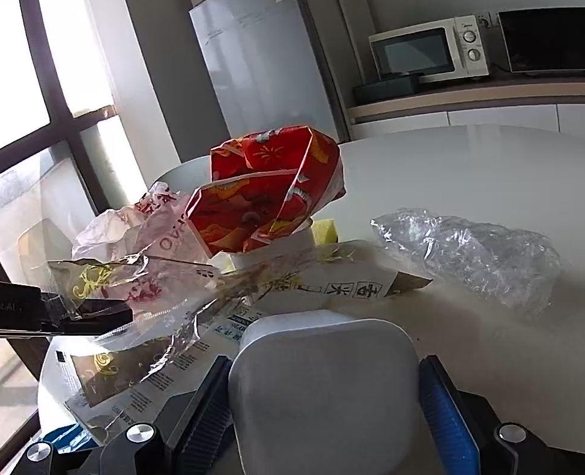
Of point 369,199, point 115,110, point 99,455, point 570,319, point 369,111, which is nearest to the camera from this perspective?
point 99,455

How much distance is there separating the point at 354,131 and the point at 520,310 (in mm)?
1337

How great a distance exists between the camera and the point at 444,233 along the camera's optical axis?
8.92 inches

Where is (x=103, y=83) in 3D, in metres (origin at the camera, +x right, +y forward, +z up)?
(-1.026, 1.684, 0.842)

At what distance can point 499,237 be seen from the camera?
0.194 metres

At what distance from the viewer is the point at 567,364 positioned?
13.5 centimetres

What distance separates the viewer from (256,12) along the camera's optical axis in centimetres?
124.7

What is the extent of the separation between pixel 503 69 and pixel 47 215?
2.139 m

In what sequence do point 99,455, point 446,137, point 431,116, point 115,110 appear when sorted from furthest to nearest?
point 115,110 → point 431,116 → point 446,137 → point 99,455

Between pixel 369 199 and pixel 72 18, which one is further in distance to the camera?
pixel 72 18

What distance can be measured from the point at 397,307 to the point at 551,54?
130.4cm

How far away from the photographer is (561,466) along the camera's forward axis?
2.13 inches

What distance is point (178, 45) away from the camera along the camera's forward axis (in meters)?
1.521

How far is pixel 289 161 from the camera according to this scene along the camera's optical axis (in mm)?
207

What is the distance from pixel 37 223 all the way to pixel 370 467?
6.225ft

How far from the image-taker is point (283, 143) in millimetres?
204

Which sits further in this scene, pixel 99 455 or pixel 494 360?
pixel 494 360

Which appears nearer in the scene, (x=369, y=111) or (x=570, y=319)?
(x=570, y=319)

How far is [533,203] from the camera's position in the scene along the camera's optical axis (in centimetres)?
29.2

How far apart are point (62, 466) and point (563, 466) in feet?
0.378

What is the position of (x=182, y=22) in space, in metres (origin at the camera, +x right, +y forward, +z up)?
(-0.550, 1.518, 1.046)

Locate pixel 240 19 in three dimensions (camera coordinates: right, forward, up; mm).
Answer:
(-224, 1288, 876)

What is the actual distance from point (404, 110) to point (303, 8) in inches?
21.47
